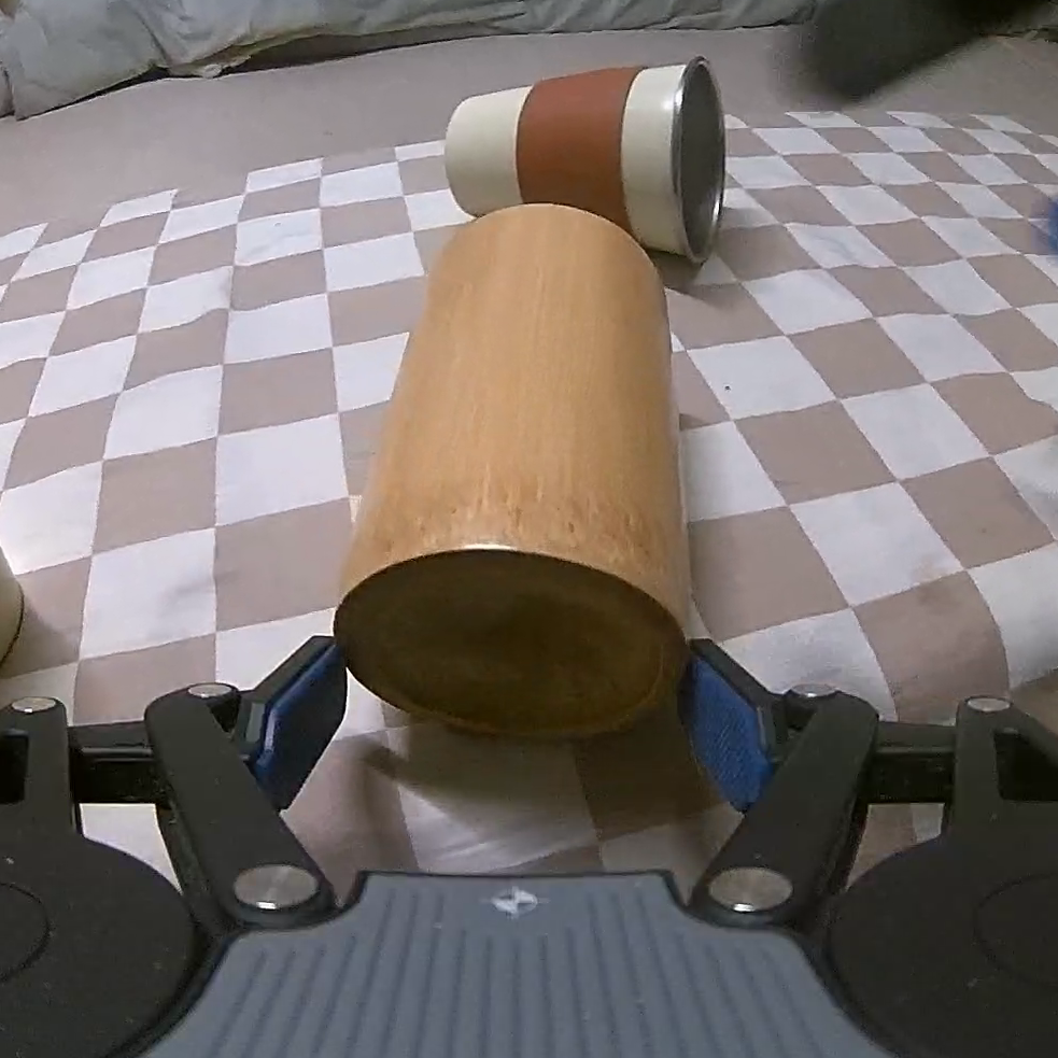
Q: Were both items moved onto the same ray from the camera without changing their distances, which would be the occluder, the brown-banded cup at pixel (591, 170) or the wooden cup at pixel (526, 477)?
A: the wooden cup
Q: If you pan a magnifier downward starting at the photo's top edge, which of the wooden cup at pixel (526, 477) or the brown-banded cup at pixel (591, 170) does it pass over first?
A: the brown-banded cup
